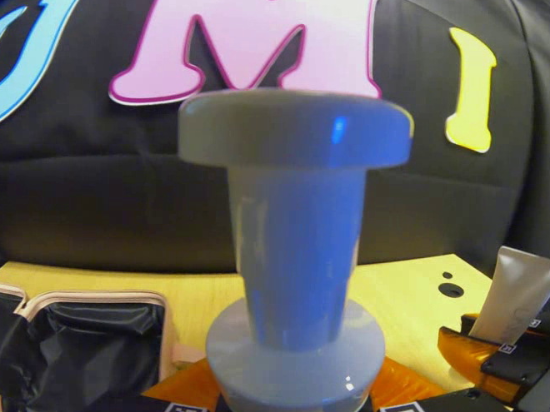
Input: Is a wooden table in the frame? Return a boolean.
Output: True
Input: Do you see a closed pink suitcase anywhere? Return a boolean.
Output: False
